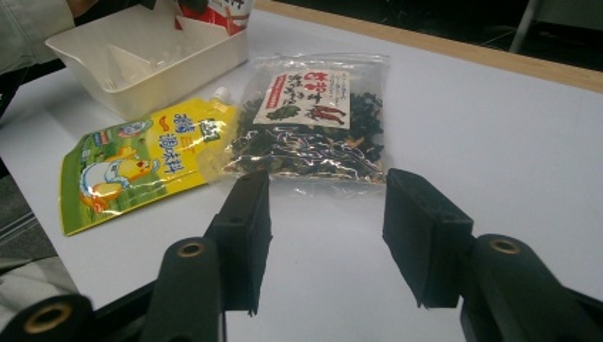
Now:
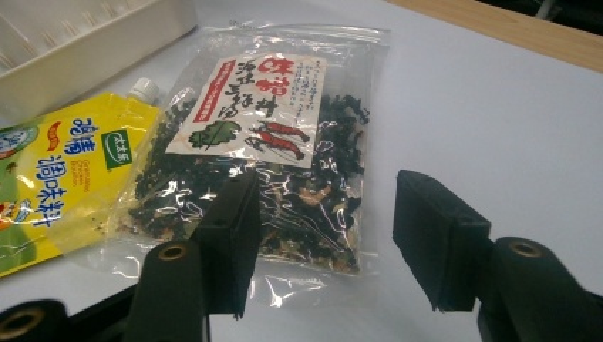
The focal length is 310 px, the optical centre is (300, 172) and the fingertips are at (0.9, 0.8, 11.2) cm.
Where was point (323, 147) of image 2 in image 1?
[355, 118]
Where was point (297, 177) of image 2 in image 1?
[341, 133]
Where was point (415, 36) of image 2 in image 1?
[408, 59]
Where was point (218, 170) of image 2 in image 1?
[290, 131]
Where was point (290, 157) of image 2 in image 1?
[335, 123]
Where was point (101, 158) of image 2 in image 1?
[200, 136]
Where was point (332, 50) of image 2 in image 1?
[352, 67]
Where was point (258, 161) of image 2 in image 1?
[315, 125]
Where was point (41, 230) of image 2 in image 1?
[170, 175]
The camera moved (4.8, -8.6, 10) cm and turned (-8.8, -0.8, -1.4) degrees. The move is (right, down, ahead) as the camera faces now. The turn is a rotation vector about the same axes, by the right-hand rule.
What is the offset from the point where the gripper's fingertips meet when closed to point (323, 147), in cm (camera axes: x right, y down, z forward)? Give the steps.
Same point in image 1: (355, 118)
Lens distortion: small
With the camera's turn undone = (355, 118) rotated by (8.8, 0.8, 1.4) degrees = (364, 68)
Disparity in y = 68 - 147 = -79 px
Pixels from centre = 68 - 172 = -104 px
Depth = (focal length · move down - pixels from centre · move ahead) / disparity = (310 · (-8.6) - (-104) · 10) / (-79) = (-2666 - (-1040)) / (-79) = -1626 / (-79) = 20.6 cm
Right of the camera = (x - centre x) · depth / focal length = (323 - 300) · 20.6 / 310 = 1.5 cm
Down from the camera = (y - centre y) · depth / focal length = (147 - 172) · 20.6 / 310 = -1.7 cm
From the fingertips = (right, down, depth) - fingertips = (1.5, -1.7, 20.6) - (0.9, 0.8, 11.2) = (0.6, -2.5, 9.4) cm
Between the fingers? no
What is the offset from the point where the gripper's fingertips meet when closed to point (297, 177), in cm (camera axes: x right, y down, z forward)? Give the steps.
Same point in image 1: (341, 133)
Lens distortion: small
With the camera's turn undone = (341, 133) rotated by (8.8, 0.8, 1.4) degrees = (348, 84)
Disparity in y = 84 - 177 = -93 px
Pixels from centre = 84 - 172 = -88 px
Depth = (focal length · move down - pixels from centre · move ahead) / disparity = (310 · (-8.6) - (-88) · 10) / (-93) = (-2666 - (-880)) / (-93) = -1786 / (-93) = 19.2 cm
Right of the camera = (x - centre x) · depth / focal length = (297 - 300) · 19.2 / 310 = -0.2 cm
Down from the camera = (y - centre y) · depth / focal length = (177 - 172) · 19.2 / 310 = 0.3 cm
From the fingertips = (right, down, depth) - fingertips = (-0.2, 0.3, 19.2) - (0.9, 0.8, 11.2) = (-1.1, -0.5, 8.0) cm
Between the fingers? no
